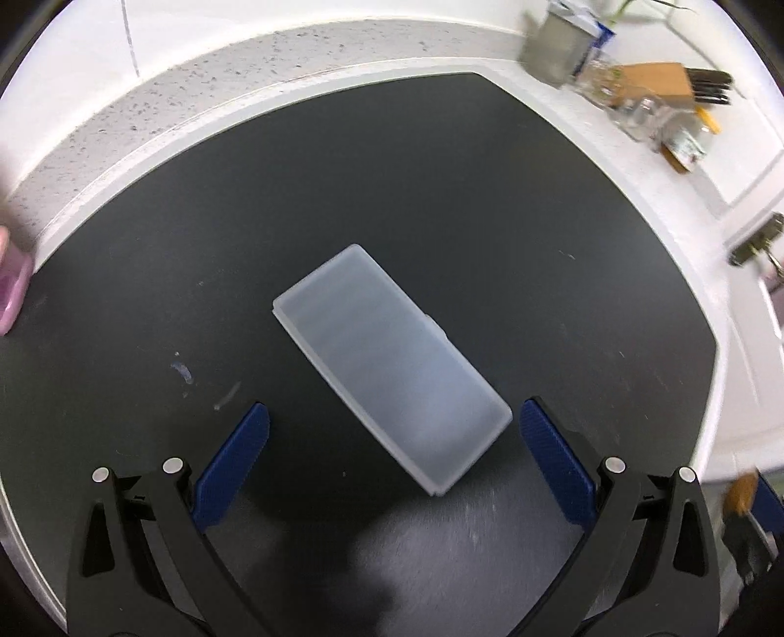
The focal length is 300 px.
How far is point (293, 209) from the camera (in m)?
0.15
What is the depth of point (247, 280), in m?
0.13
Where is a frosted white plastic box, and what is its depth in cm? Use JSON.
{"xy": [393, 366], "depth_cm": 12.2}
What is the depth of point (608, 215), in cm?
20.6
